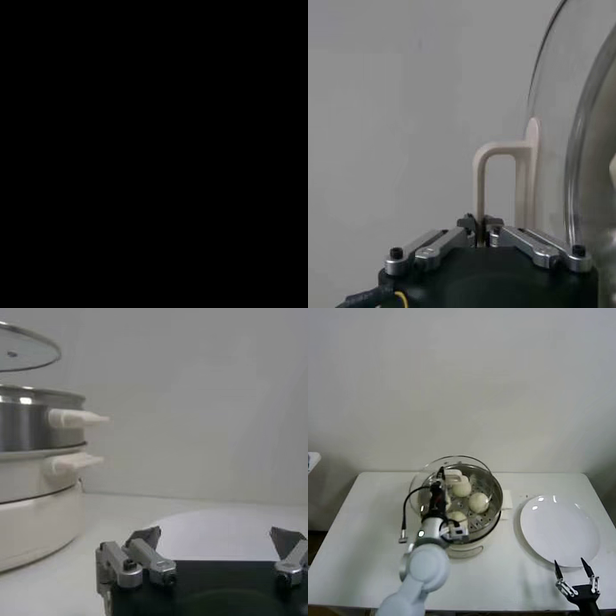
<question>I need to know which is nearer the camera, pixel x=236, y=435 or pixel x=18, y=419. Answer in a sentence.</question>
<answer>Checking pixel x=236, y=435 against pixel x=18, y=419, the one with less depth is pixel x=18, y=419.</answer>
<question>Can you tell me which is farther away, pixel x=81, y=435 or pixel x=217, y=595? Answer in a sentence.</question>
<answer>Of pixel x=81, y=435 and pixel x=217, y=595, the more remote from the camera is pixel x=81, y=435.</answer>
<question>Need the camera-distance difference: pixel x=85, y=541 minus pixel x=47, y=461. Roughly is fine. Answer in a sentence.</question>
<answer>From the viewpoint, pixel x=85, y=541 is farther than pixel x=47, y=461 by approximately 8 centimetres.</answer>
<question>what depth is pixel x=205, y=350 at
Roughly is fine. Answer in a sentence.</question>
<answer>The distance between the camera and pixel x=205, y=350 comes out to 67 centimetres.</answer>
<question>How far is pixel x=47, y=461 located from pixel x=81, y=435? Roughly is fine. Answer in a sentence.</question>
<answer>distance from pixel x=47, y=461 to pixel x=81, y=435 is roughly 8 centimetres</answer>
